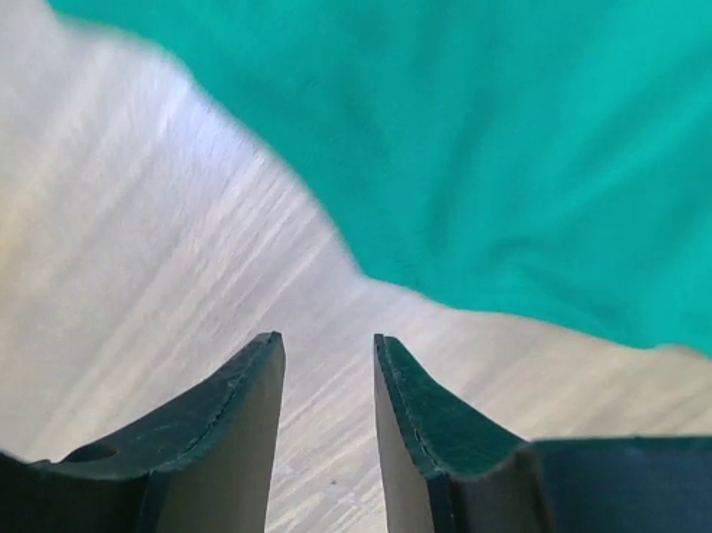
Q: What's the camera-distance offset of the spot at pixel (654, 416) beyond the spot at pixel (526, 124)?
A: 0.059 metres
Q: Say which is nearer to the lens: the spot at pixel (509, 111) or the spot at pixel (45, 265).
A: the spot at pixel (509, 111)
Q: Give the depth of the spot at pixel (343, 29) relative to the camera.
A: 0.171 metres
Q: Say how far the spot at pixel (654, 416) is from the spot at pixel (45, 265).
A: 0.258 metres
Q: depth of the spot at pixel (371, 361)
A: 0.231 metres
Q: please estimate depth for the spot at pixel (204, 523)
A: 0.071 metres
